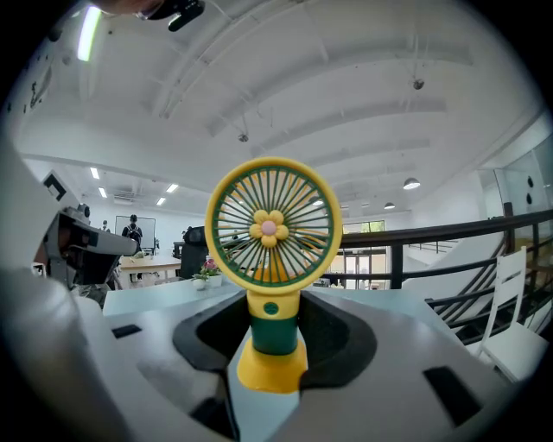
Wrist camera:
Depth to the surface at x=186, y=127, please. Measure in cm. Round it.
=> 203 cm, roughly.
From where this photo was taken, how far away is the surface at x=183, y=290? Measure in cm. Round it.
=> The camera is 55 cm from the surface at x=183, y=290.
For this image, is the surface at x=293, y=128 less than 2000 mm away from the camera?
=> No
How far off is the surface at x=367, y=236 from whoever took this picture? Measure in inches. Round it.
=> 23 in, roughly.
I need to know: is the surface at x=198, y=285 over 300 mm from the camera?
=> Yes
